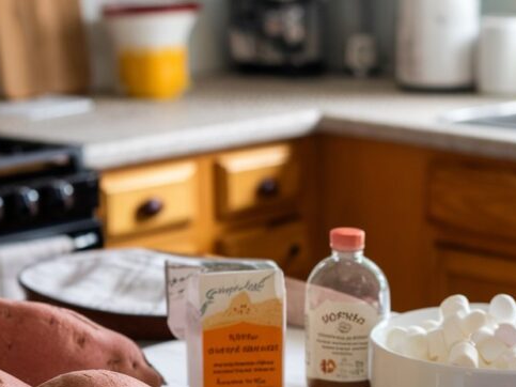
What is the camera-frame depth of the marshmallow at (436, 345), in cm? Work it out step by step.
Edge pixels: (438, 328), (438, 362)
Physical size across the view ≈ 3.3 cm
Size in the image = 362 - 328 = 34 px
Focal length ≈ 1360 px
Distance from the camera = focal length * physical size / size in the image = 1360 * 3.3 / 34 = 132.0 cm
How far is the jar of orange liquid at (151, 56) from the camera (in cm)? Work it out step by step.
Edge pixels: (151, 3), (152, 100)
Physical size across the view ≈ 24.6 cm
Size in the image = sqrt((152 - 151)^2 + (100 - 3)^2) = 97 px
Distance from the camera = focal length * physical size / size in the image = 1360 * 24.6 / 97 = 344.9 cm
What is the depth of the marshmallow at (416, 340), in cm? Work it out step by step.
Edge pixels: (416, 326), (419, 359)
Physical size across the view ≈ 3.2 cm
Size in the image = sqrt((419 - 416)^2 + (359 - 326)^2) = 33 px
Distance from the camera = focal length * physical size / size in the image = 1360 * 3.2 / 33 = 131.9 cm
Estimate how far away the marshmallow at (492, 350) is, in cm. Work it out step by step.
Edge pixels: (480, 358), (500, 341)
Physical size across the view ≈ 2.5 cm
Size in the image = sqrt((500 - 480)^2 + (358 - 341)^2) = 26 px
Distance from the camera = focal length * physical size / size in the image = 1360 * 2.5 / 26 = 130.8 cm
